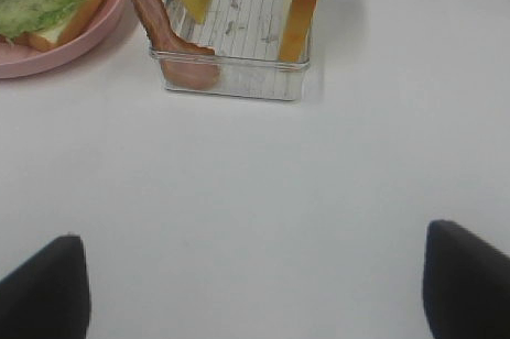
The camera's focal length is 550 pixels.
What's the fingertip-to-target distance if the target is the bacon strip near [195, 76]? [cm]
About 35.2 cm.

